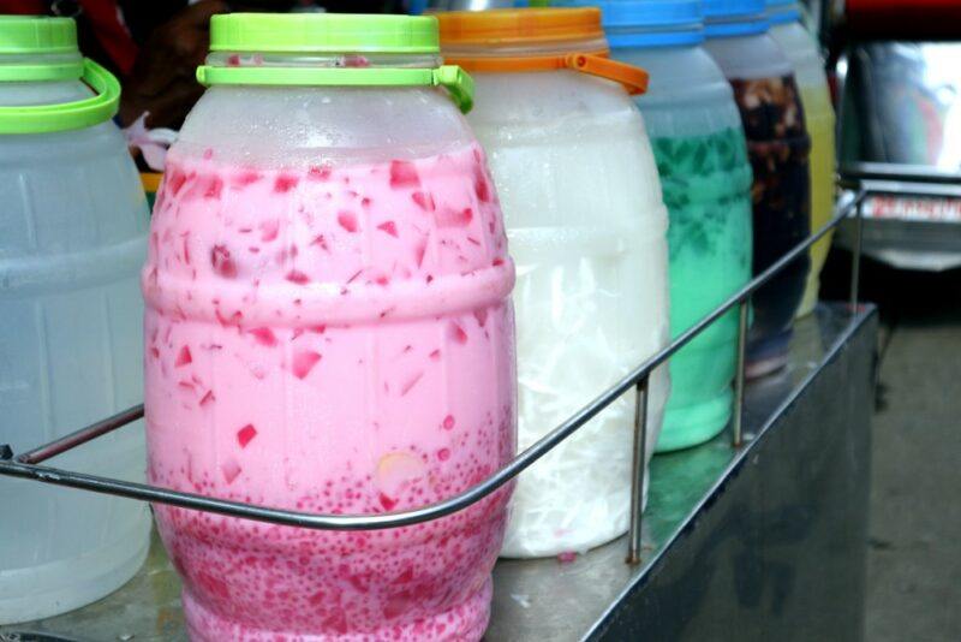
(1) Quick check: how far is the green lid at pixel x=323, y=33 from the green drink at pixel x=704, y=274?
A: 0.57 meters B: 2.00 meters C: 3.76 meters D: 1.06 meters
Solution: A
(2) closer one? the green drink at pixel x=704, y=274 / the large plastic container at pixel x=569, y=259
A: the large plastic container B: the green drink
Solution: A
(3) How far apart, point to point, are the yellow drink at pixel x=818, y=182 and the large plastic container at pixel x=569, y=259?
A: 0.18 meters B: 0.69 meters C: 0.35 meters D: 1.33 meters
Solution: B
